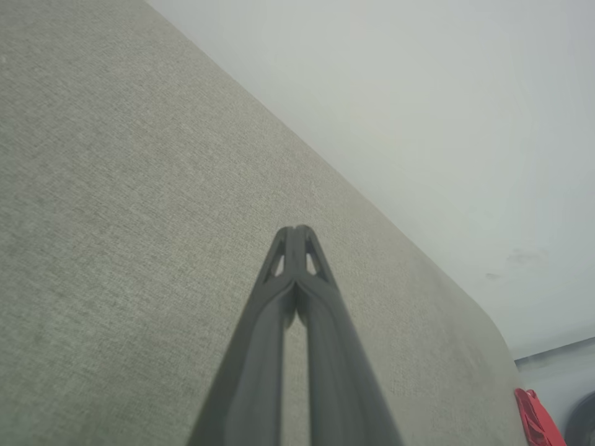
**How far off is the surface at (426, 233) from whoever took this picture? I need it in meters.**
Roughly 0.786 m from the viewpoint.

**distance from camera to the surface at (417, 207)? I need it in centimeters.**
It's 73.6 cm away.

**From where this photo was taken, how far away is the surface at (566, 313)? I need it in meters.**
Estimated at 0.906 m.

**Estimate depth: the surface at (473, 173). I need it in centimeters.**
That's 66.2 cm.

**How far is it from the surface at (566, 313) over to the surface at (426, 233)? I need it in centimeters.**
Close to 58.2 cm.

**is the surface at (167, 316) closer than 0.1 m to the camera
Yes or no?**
no

